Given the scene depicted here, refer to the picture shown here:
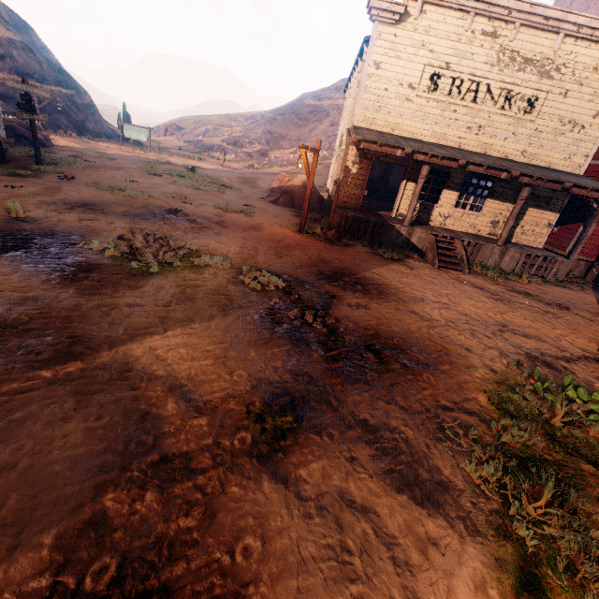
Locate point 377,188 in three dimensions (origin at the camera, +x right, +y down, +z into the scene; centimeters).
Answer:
(546, -775, 2092)

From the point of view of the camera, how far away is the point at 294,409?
12.1ft

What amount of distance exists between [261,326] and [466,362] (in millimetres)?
3776

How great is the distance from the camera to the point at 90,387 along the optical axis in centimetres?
338

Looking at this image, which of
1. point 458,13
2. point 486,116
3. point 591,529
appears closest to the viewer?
point 591,529

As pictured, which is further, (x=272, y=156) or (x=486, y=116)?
(x=272, y=156)

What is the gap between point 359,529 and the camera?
2600 mm

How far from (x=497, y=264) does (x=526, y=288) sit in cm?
208

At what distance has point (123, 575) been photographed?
2059 millimetres

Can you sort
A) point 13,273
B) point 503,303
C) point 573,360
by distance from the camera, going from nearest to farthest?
point 13,273 → point 573,360 → point 503,303

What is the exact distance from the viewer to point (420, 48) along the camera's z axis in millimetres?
11266

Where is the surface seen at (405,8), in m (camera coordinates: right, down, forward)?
(3.79, -10.37, 10.69)

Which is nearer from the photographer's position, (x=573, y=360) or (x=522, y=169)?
(x=573, y=360)

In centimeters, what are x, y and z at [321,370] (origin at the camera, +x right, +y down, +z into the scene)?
(33, 105, 446)

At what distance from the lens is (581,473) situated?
362 cm

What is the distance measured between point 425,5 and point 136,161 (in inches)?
770

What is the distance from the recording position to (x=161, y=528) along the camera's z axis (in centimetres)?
232

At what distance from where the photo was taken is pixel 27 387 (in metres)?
3.23

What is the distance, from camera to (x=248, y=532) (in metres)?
2.42

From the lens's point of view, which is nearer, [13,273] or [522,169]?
[13,273]

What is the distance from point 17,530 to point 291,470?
6.93 feet

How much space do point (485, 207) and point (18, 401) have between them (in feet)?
53.1

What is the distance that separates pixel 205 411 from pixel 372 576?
215cm
